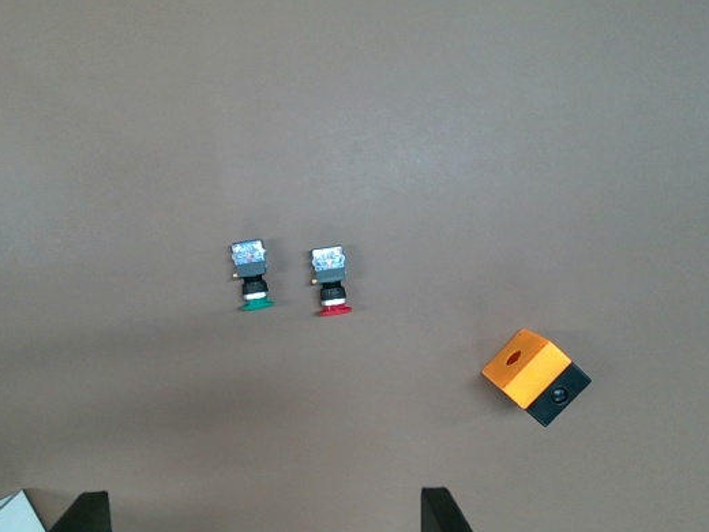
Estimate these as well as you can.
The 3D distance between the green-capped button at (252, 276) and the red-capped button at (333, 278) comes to 91mm.
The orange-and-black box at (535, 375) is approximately 95mm in width.
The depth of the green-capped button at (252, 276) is 601mm.
